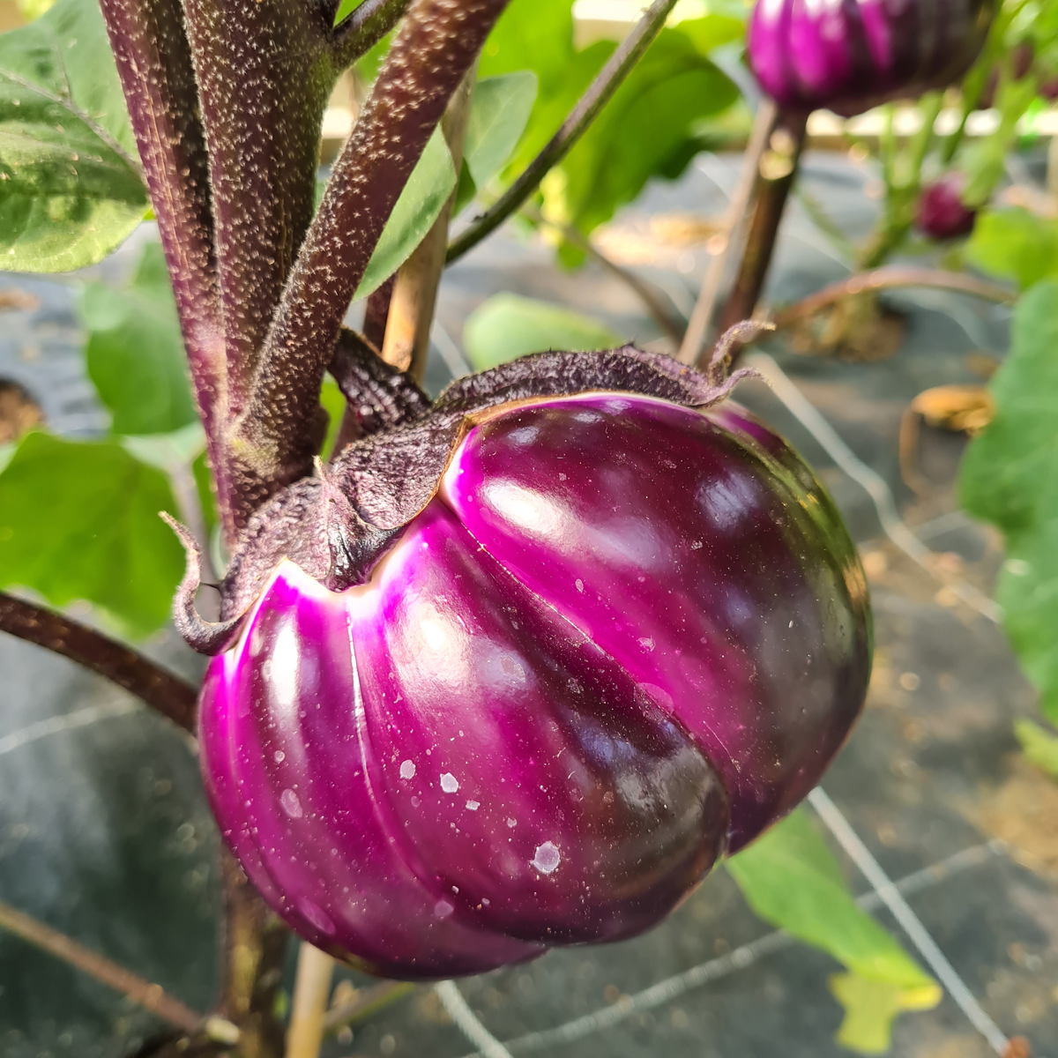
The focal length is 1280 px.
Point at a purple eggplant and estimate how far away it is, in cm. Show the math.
Position in the image: (530, 666)
Opposite edges: (234, 851), (815, 480)
Size in pixels = sqrt((815 - 234)**2 + (851 - 480)**2) = 689 px
Physical size ~ 11.0 cm
Distance from the camera = focal length * physical size / size in pixels = 1280 * 11.0 / 689 = 20.4 cm
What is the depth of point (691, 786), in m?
0.21
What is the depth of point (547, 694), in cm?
19.9
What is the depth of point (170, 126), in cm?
20.8
